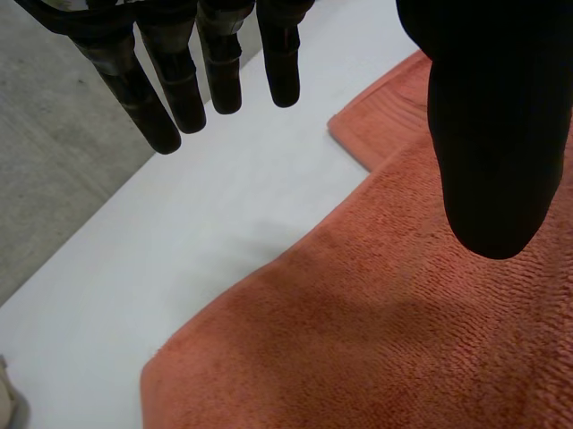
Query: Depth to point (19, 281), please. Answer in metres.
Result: 0.503
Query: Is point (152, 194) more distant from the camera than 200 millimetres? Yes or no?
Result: yes
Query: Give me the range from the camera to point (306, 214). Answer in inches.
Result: 11.3
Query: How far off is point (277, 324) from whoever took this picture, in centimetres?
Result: 21.5
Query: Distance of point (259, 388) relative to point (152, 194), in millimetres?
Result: 371
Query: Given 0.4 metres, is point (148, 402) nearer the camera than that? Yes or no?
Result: yes
